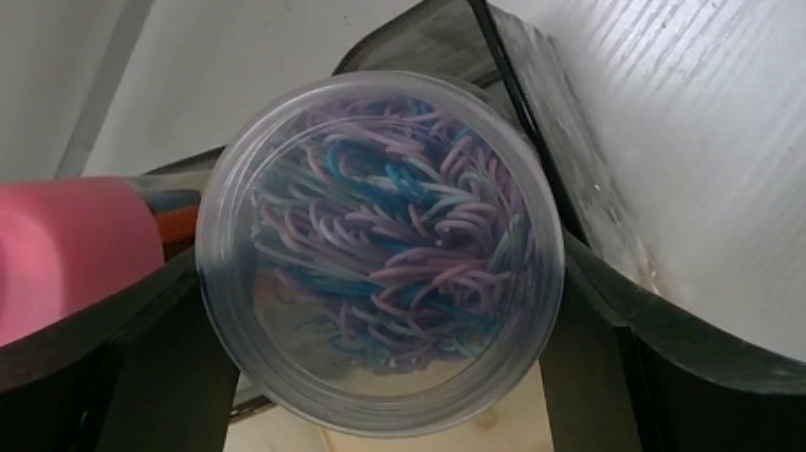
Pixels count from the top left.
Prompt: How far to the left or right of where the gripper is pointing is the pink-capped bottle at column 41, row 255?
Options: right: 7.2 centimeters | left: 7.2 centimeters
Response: left: 7.2 centimeters

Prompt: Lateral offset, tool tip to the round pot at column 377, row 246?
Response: left: 0.1 centimeters

